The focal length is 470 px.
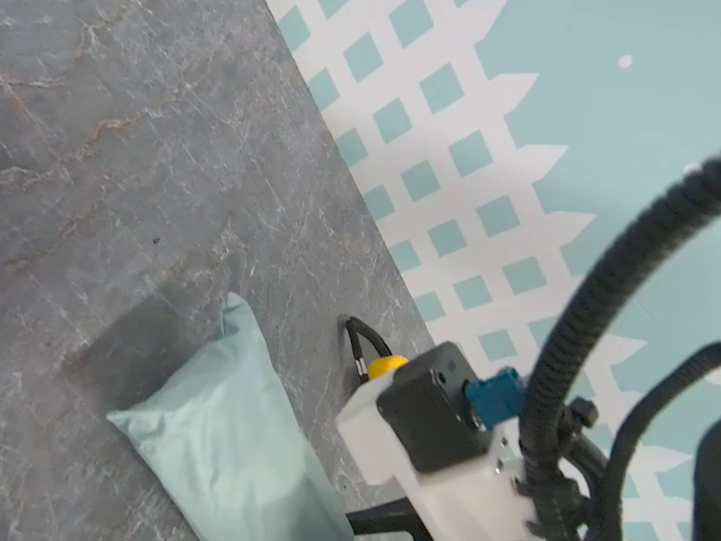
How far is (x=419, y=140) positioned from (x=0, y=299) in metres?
0.40

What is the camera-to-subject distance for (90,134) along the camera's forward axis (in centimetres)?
21.9

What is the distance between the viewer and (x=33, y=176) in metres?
0.18

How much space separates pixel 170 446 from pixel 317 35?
41.2 cm

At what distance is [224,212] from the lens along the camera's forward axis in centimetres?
28.6

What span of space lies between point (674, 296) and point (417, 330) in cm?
20.9

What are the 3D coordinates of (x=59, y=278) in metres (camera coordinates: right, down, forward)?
(-0.128, 0.002, 0.180)

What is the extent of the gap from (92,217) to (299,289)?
0.15m

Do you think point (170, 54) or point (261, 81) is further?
point (261, 81)

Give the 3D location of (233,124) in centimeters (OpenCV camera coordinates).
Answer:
(-9.1, -9.5, 32.7)

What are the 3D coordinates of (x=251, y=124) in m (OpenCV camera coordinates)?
(-0.083, -0.100, 0.346)

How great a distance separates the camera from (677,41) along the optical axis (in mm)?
402

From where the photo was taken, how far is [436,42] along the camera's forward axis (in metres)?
0.45

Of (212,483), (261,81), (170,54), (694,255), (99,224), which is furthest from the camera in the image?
(694,255)

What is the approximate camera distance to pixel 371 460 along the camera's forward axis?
0.579 ft

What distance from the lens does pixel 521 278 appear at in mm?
497

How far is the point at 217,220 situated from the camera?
0.28 m

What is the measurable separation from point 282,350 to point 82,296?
0.428ft

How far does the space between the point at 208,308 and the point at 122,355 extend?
62mm

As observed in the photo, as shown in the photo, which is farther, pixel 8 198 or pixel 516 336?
pixel 516 336

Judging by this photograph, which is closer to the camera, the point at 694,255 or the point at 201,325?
the point at 201,325

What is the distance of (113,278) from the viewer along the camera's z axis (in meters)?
0.20

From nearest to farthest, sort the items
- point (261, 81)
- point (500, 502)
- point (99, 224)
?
point (500, 502) → point (99, 224) → point (261, 81)
